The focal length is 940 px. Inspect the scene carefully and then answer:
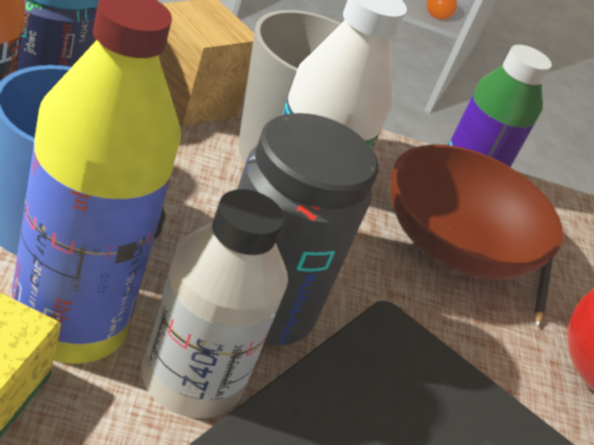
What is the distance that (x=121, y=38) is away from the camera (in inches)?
14.66

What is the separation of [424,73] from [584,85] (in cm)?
50.8

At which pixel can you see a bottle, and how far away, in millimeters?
(99,183), 398 millimeters

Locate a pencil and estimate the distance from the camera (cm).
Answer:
[543, 291], 62.2 cm

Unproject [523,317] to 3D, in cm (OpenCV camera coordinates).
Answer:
(14.6, 6.1, 60.6)

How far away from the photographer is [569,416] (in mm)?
549

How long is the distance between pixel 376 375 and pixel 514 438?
0.08m

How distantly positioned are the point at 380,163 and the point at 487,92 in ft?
0.30

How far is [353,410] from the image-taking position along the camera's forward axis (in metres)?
0.49

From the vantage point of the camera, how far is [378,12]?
1.549 feet

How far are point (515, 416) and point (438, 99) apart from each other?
175.4 centimetres

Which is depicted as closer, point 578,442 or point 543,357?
point 578,442

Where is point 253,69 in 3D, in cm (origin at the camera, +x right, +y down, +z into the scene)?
(-2.8, -9.7, 60.1)

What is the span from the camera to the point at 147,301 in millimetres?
518

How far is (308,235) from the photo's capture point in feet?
1.52

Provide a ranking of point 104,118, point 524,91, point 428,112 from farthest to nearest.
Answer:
point 428,112, point 524,91, point 104,118

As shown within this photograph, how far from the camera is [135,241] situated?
43.1cm

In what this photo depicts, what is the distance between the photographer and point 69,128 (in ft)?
1.28

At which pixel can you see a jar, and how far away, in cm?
(315,208), 45.6 cm
